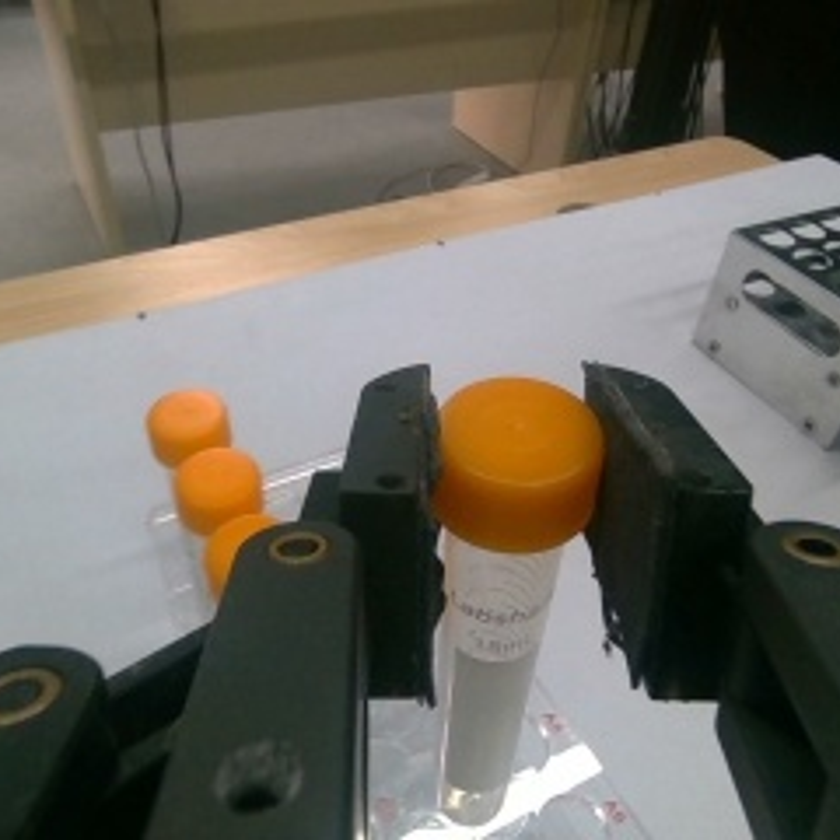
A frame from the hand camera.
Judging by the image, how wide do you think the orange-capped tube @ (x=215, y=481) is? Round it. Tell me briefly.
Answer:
2 cm wide.
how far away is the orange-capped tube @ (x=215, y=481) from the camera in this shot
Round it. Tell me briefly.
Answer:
Its depth is about 18 cm.
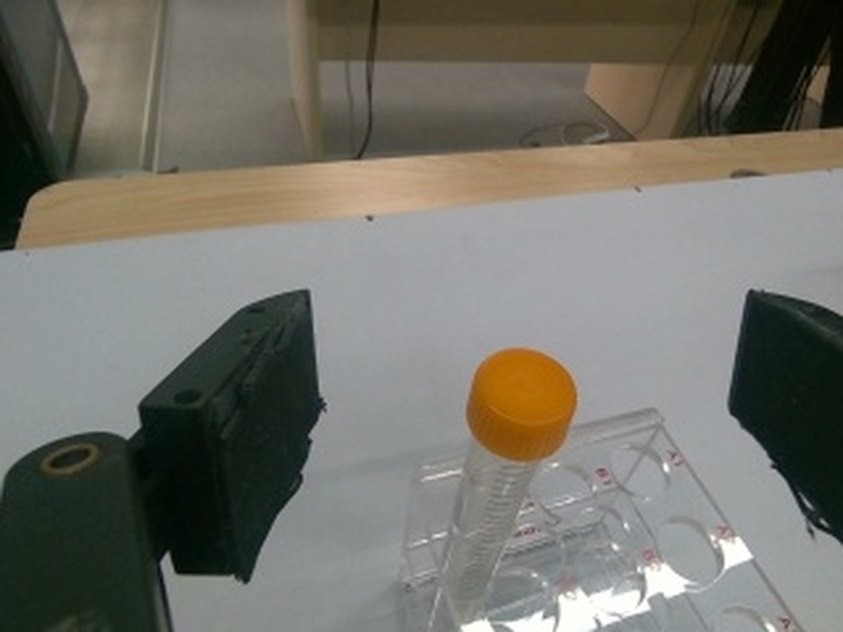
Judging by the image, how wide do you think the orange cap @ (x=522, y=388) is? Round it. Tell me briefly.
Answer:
2 cm wide.
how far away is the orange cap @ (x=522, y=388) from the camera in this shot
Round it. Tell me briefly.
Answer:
Its depth is about 11 cm.
